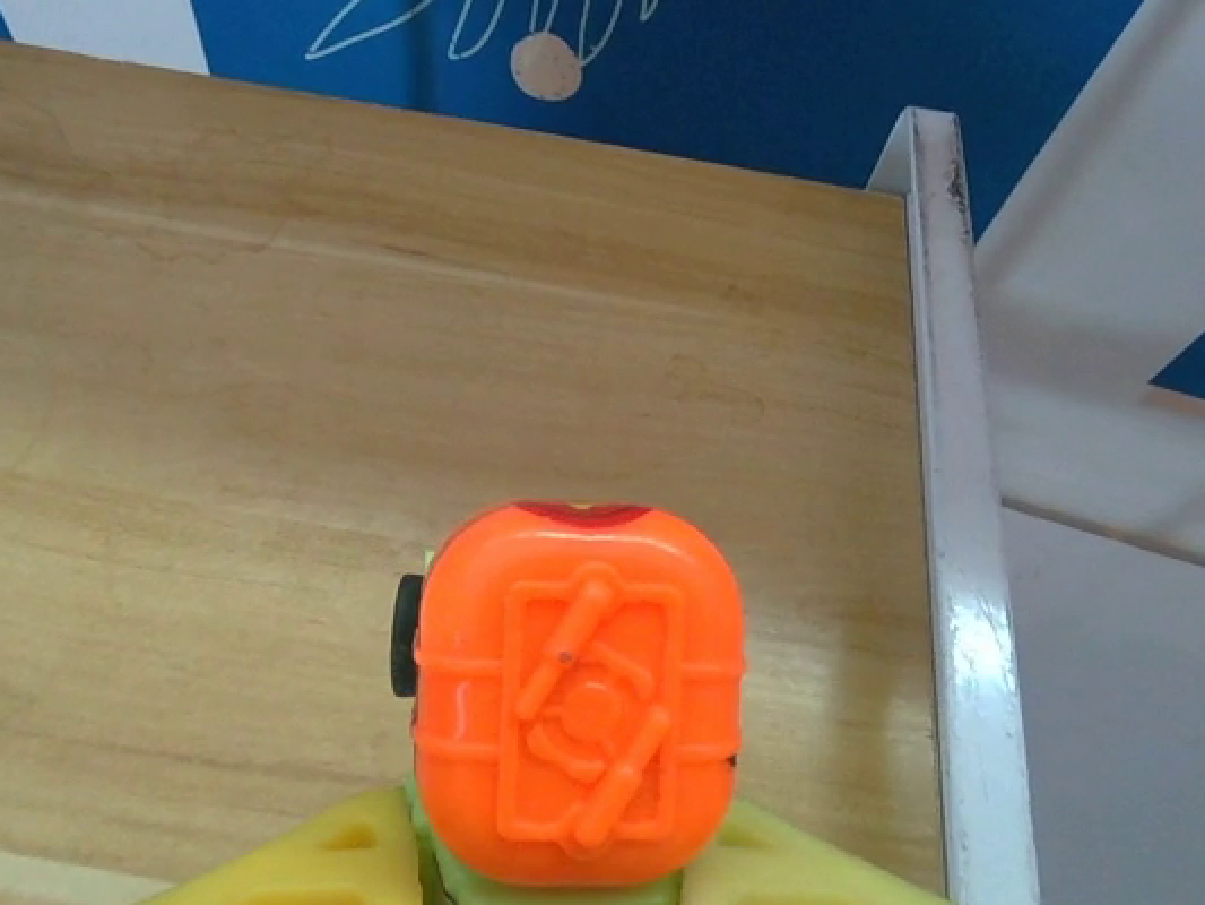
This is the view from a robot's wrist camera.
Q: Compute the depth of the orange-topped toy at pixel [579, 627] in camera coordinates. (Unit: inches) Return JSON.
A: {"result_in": 2.5}
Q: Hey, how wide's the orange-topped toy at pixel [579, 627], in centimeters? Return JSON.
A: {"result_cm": 2.4}
